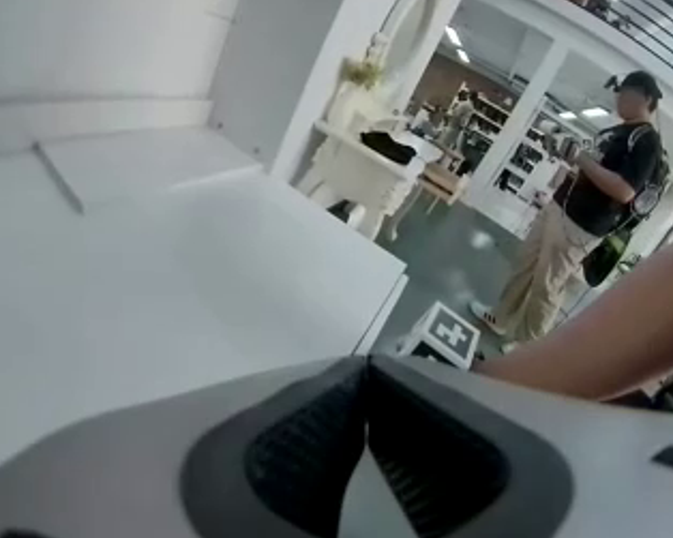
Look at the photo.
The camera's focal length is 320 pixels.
Say which is nearer to the lens: the spot at <288, 419> or the spot at <515, 9>.
the spot at <288, 419>

Say which is nearer to the lens: the spot at <556, 63> or the spot at <268, 217>.
the spot at <268, 217>

Say which is nearer to the lens: the spot at <221, 5> or the spot at <146, 318>.
the spot at <146, 318>

Using depth, how far is the spot at <221, 5> from the spot at <556, 63>? Roughly is fine.
approximately 401 centimeters

I'm wondering how far the spot at <133, 247> is from the spot at <146, 318>. Roughly is fine.
approximately 11 centimeters

Compute the depth of the spot at <133, 247> in camera coordinates. Roughly is fine.
approximately 39 centimeters

